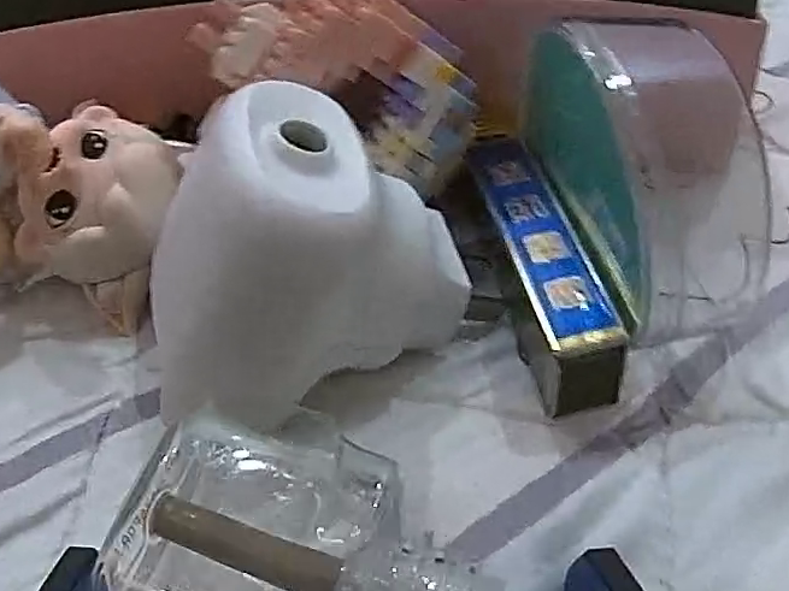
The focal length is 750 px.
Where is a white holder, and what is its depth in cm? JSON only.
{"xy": [304, 256], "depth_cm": 11.1}
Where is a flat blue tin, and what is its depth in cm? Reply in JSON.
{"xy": [551, 256], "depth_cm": 13.7}
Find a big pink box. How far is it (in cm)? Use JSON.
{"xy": [471, 23], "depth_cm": 15.4}
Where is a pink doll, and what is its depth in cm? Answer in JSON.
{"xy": [63, 184], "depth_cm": 14.6}
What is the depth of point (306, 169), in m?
0.113
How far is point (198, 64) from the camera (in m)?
0.173
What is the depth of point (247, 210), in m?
0.111
